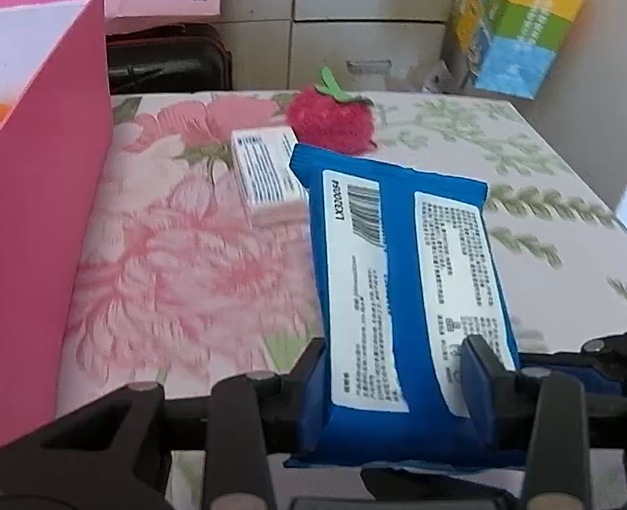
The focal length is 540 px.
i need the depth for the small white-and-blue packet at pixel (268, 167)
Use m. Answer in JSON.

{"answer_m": 0.317}

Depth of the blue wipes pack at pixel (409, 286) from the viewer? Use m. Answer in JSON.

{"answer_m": 0.174}

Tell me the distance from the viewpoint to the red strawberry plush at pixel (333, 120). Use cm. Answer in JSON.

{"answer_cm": 35.0}

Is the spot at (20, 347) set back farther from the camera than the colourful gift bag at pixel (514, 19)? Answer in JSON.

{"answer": false}

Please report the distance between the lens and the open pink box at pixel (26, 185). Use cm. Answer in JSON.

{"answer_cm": 19.0}

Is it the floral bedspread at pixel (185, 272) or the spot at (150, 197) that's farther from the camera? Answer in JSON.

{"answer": "spot at (150, 197)"}

